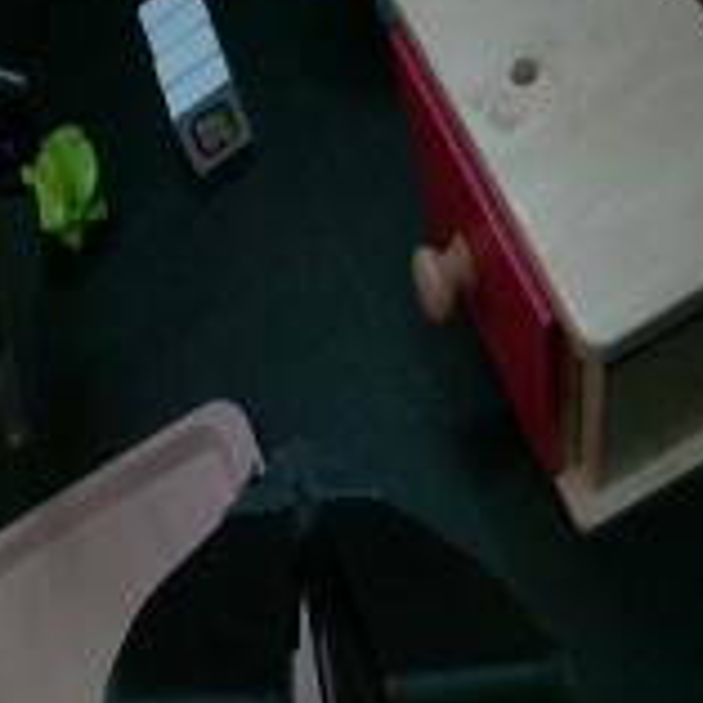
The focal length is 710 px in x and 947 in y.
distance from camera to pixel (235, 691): 2.8 inches
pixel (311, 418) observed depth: 12.6 inches
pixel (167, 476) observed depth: 12.7 inches
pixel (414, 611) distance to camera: 3.4 inches
